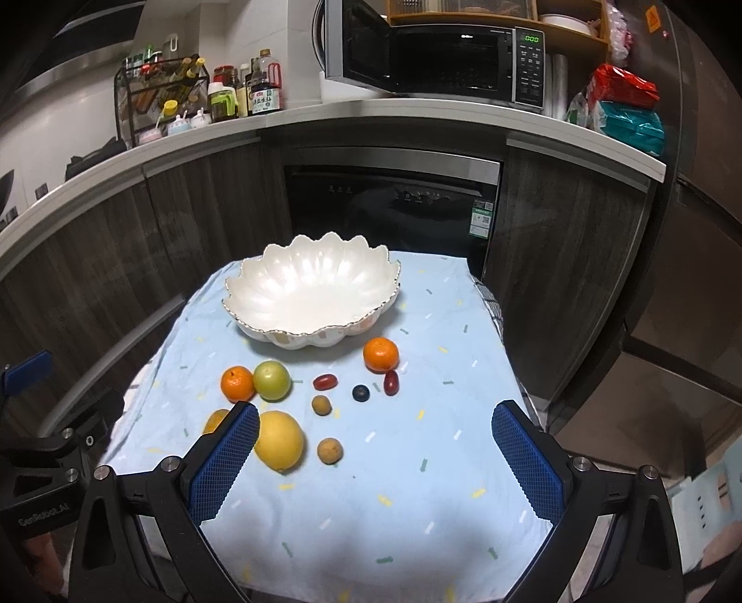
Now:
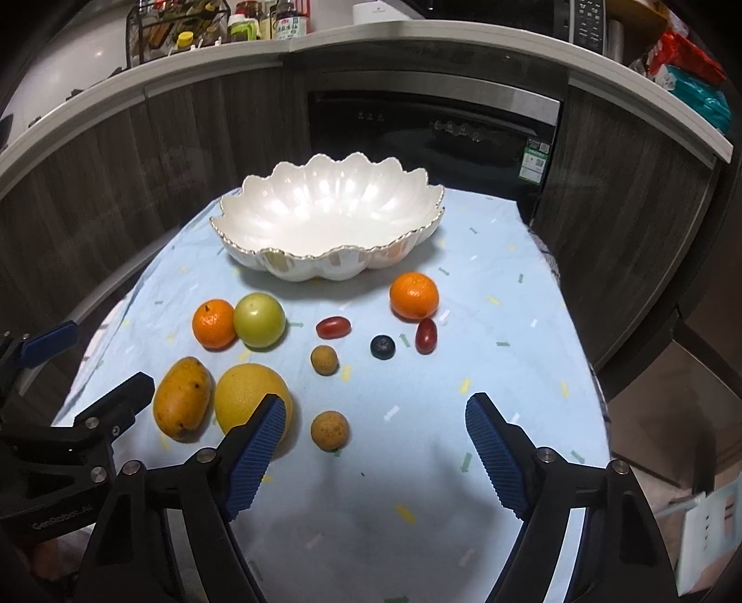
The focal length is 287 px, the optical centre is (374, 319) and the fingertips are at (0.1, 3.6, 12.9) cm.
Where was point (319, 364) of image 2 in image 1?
[318, 408]
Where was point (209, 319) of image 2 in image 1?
[235, 381]
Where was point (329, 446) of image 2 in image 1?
[329, 461]
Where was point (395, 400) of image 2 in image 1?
[372, 428]
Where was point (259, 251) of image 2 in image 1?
[267, 331]
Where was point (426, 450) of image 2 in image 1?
[396, 459]
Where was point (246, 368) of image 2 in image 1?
[269, 414]
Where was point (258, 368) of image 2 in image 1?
[278, 413]
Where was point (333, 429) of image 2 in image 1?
[331, 449]
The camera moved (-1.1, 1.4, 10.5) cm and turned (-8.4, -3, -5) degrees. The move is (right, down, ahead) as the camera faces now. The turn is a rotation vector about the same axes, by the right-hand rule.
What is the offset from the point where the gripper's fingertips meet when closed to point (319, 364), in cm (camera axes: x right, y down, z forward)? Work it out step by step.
In image 1: (318, 408)
Lens distortion: too large to triangulate
Depth by eye ≈ 21.7 cm
Right of the camera ≈ -4.3 cm
Down from the camera ≈ 3.5 cm
From the fingertips = (right, down, depth) - fingertips = (-4.3, 3.5, 21.7) - (0.1, 3.6, 12.9) = (-4.4, -0.1, 8.8) cm
Between the fingers? no
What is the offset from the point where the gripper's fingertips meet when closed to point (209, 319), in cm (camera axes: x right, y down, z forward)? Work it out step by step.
In image 1: (235, 381)
Lens distortion: large, but it has little effect on this depth
Without the rotation = (235, 381) rotated by (8.4, 3, 5) degrees = (252, 326)
Parallax in x = 252 - 209 = 43 px
Pixels from centre = 252 - 374 = -122 px
Depth = (focal length × move right - pixels from centre × move ahead) / parallax = (287 × (-1.1) - (-122) × 10.5) / 43 = (-315.7 - (-1281)) / 43 = 965.3 / 43 = 22.4 cm
Right of the camera ≈ -14.7 cm
Down from the camera ≈ 0.1 cm
From the fingertips = (right, down, depth) - fingertips = (-14.7, 0.1, 22.4) - (0.1, 3.6, 12.9) = (-14.8, -3.5, 9.5) cm
Between the fingers? no
